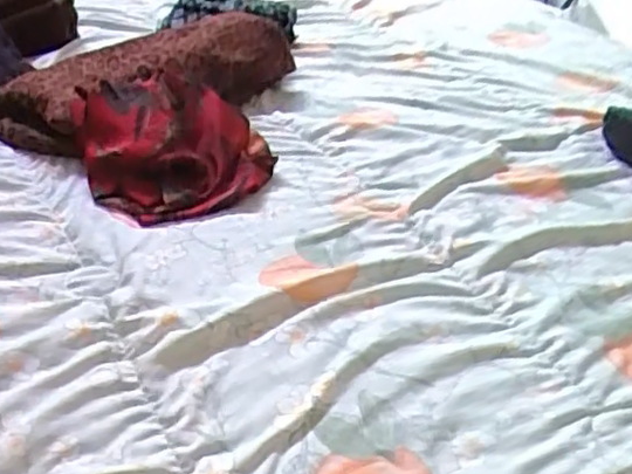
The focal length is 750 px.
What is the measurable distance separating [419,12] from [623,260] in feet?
2.751

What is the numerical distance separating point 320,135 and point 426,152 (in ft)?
0.512

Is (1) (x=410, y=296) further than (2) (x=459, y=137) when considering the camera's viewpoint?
No

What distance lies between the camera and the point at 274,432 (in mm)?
695

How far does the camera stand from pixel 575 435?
0.733 metres

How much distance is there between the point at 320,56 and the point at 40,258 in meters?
0.733

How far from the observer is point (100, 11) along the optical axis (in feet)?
4.854

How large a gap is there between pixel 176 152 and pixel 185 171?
3.0 cm

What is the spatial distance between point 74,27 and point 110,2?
151mm

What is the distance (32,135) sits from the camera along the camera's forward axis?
101.5 cm

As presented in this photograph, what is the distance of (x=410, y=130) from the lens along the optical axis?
1136 millimetres

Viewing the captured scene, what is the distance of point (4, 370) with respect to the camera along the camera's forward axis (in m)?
0.698

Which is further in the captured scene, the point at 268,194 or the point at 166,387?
the point at 268,194

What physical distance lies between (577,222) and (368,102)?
0.397 m

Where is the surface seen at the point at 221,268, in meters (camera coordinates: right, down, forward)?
(-0.109, 0.036, 0.866)

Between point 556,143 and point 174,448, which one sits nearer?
point 174,448

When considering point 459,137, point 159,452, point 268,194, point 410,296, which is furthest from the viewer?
point 459,137

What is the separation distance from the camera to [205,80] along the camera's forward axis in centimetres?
113.8

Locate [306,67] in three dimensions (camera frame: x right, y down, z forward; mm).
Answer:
(-18, -302, 1331)

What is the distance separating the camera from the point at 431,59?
141.0 cm

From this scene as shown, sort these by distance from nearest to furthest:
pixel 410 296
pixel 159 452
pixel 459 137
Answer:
pixel 159 452 < pixel 410 296 < pixel 459 137

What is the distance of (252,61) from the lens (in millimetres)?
1214

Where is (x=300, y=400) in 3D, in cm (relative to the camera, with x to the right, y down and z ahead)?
(-1.6, 15.5, 72.2)
